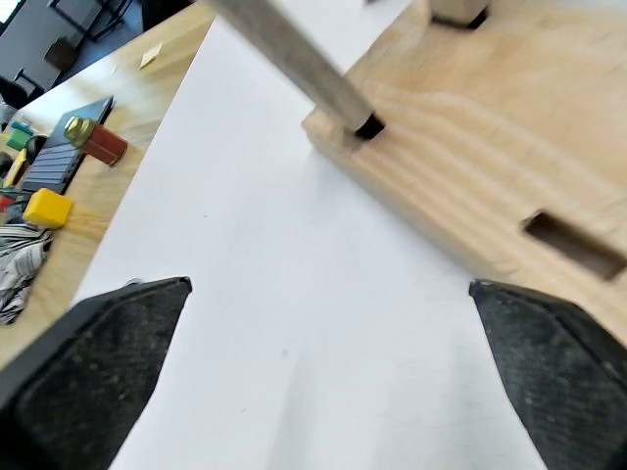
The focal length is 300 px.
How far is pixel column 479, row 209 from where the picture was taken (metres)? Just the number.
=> 0.140
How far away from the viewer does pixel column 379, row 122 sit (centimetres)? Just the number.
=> 18.4
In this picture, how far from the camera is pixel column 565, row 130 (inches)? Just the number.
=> 5.3
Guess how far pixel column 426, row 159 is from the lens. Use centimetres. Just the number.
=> 16.4
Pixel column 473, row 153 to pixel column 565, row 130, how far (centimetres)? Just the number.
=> 3.8
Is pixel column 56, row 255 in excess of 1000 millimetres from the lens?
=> No
